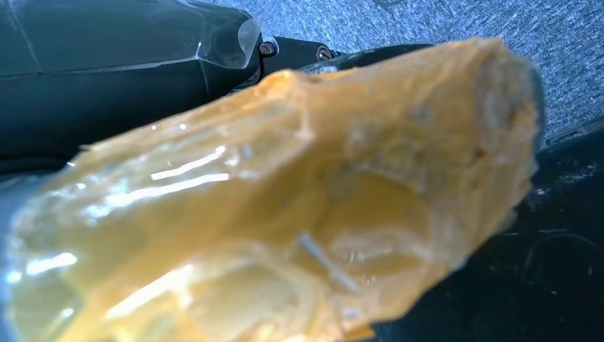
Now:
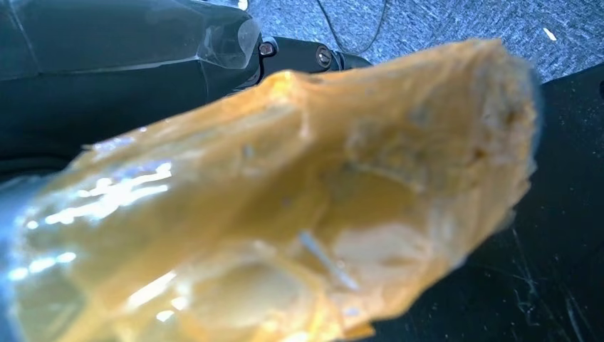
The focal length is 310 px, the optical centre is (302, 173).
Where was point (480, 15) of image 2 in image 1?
out of view
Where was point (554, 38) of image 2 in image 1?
out of view
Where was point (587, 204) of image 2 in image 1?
on the gripper
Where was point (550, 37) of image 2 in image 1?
out of view
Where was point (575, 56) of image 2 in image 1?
out of view
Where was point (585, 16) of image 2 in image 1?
out of view
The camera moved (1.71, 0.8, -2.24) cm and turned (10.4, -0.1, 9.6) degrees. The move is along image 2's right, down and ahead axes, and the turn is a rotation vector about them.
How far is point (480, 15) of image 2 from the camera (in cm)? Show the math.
Match in image 1: out of view, so can't triangulate
Depth by eye ≈ 57.0 cm
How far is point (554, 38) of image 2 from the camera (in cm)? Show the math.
Match in image 1: out of view, so can't triangulate
Depth by eye ≈ 49.6 cm
